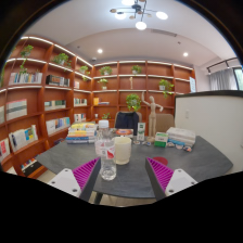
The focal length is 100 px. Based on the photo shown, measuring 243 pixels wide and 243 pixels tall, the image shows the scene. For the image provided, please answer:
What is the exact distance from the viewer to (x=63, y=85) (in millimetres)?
1700

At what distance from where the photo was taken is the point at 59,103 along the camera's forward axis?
1.710m

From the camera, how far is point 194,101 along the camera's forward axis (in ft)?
2.584

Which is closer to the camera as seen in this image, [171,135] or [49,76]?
[171,135]

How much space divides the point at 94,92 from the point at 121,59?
1.327m

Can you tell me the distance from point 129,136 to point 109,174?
388mm

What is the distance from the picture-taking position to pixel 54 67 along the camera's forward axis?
130.2cm

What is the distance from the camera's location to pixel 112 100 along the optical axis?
2787 millimetres

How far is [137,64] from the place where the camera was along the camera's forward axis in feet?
7.865

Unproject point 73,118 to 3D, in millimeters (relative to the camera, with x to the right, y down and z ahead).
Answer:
(-1131, -56, 2003)

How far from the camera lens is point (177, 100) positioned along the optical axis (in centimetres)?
129.0

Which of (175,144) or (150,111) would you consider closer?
(175,144)

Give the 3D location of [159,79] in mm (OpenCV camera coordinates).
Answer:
(1046, -1172, 2357)

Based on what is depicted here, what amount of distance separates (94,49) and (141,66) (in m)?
1.431

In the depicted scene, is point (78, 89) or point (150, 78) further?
point (150, 78)

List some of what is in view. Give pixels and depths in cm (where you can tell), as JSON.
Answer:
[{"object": "bookshelves", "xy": [49, 87], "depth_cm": 120.4}, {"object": "window", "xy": [239, 77]}, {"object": "grey table", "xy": [136, 176], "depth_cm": 31.7}, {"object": "ceiling lamp", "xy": [141, 25]}]

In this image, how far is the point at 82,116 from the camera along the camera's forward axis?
2486 mm

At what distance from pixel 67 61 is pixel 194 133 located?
241.6 centimetres
